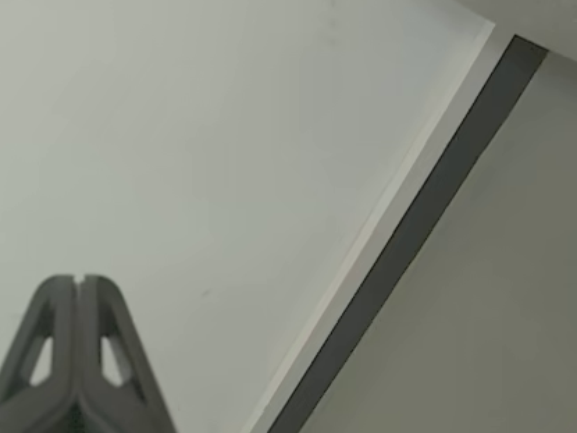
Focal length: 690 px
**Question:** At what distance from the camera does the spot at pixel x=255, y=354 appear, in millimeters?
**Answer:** 781 millimeters or so.

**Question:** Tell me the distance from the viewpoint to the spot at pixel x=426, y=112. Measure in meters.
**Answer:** Looks like 0.702 meters.

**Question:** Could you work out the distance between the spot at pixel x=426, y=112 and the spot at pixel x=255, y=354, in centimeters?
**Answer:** Best guess: 30.8 centimeters.

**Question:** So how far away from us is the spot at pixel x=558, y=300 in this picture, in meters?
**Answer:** 0.632 meters.

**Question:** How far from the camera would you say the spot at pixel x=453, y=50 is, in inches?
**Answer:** It's roughly 26.8 inches from the lens.

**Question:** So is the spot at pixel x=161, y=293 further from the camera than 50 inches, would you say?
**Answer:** nope

